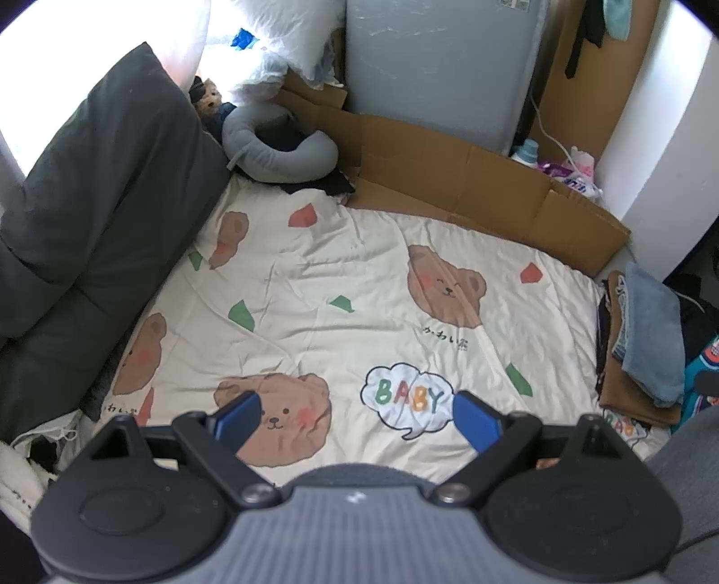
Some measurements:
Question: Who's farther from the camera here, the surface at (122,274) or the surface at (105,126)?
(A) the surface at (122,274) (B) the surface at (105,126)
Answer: A

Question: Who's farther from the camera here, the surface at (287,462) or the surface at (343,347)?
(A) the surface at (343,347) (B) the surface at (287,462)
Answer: A

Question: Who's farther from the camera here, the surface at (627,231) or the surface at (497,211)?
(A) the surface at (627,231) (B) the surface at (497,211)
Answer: B

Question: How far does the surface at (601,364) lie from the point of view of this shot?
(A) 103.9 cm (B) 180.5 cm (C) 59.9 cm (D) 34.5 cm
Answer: C

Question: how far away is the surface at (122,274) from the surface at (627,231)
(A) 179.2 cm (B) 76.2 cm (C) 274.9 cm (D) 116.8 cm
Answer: D

